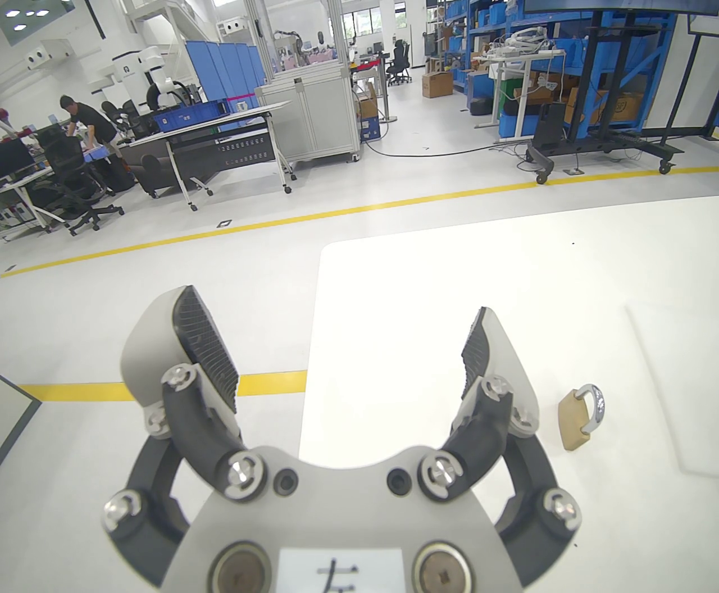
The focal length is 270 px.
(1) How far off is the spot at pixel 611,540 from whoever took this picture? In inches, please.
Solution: about 7.0 in
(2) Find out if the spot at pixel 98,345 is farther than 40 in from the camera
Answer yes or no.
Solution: yes
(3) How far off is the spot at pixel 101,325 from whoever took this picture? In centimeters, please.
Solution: about 164.5 cm
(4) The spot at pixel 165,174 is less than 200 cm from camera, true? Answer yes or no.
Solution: no
